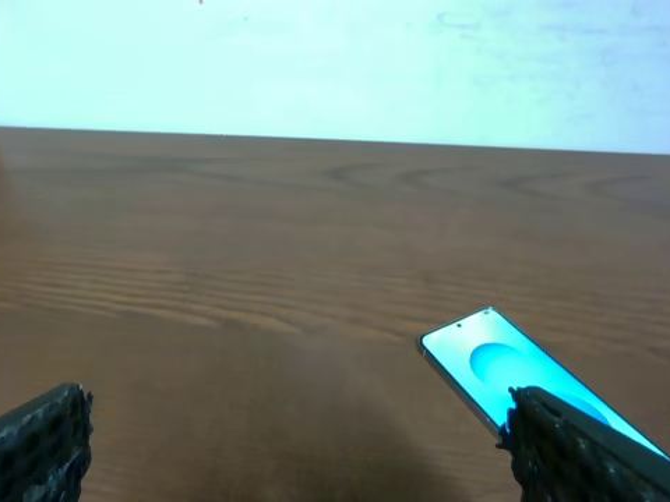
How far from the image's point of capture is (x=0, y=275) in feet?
1.174

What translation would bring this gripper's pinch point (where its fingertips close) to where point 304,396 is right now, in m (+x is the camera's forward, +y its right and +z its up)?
(0.186, -0.010, -0.056)

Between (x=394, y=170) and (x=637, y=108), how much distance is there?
12.02 inches

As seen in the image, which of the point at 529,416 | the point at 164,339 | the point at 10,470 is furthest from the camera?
the point at 164,339

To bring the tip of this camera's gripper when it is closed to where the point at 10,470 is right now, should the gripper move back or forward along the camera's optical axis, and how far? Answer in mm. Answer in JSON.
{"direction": "back", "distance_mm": 24}

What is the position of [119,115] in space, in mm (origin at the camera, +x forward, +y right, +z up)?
(607, -300, 190)

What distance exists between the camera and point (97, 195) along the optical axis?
0.469 meters

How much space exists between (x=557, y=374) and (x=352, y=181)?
295 millimetres

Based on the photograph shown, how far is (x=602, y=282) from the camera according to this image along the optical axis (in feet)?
1.271

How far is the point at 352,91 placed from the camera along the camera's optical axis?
1.889 ft

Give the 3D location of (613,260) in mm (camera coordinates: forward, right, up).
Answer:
(414, 242, -8)

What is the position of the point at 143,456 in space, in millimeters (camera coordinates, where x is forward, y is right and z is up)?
(241, -106, -114)

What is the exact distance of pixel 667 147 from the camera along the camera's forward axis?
1.966ft

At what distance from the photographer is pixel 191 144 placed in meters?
0.586

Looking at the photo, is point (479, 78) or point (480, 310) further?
point (479, 78)

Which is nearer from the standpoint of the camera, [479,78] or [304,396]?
[304,396]

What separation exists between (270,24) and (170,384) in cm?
43.8

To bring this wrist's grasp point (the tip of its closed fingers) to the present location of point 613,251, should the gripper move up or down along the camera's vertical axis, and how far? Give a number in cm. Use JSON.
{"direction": "up", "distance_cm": 3.3}

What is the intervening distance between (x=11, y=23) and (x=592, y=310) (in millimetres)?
720

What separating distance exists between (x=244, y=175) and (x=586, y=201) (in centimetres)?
37.1

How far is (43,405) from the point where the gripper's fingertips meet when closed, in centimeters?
4.8

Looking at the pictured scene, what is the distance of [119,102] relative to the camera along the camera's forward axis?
59.7 cm

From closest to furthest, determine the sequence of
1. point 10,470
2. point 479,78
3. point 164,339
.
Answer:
point 10,470 < point 164,339 < point 479,78

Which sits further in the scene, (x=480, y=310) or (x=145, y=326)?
(x=480, y=310)

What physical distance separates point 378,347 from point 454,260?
0.421ft

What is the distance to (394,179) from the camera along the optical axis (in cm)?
52.5

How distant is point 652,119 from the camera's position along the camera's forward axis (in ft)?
1.902
